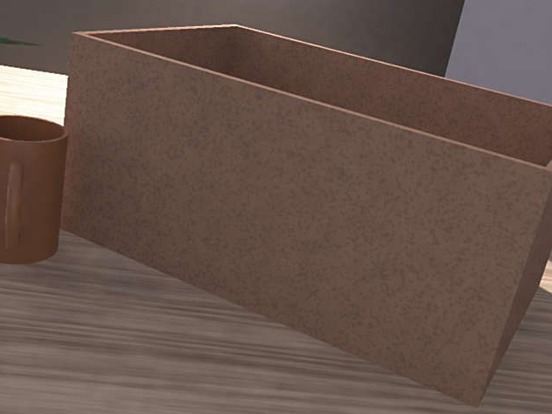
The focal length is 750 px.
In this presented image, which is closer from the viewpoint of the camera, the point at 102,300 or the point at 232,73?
the point at 102,300

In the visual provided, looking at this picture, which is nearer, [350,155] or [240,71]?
[350,155]

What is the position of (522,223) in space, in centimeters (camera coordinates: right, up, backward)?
(15.2, -1.0, -47.0)

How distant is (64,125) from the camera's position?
0.624 m

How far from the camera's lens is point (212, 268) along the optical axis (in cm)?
58.7

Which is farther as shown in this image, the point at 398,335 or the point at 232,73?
the point at 232,73

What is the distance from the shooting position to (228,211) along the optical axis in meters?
0.568

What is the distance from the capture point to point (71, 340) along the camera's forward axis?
0.495m

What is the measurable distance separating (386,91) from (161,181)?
27.5cm

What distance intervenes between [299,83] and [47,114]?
365 millimetres

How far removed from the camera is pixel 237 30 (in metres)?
0.813

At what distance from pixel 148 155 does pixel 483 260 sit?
0.266 meters

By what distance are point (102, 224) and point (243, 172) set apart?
0.150 meters

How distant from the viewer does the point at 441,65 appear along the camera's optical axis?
4.084 ft

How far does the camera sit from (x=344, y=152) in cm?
51.3

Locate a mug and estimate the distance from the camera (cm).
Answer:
[18, 168], 53.0 cm

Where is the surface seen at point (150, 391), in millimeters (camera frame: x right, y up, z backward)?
(-77, -113, -460)

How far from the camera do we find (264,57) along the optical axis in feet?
2.644
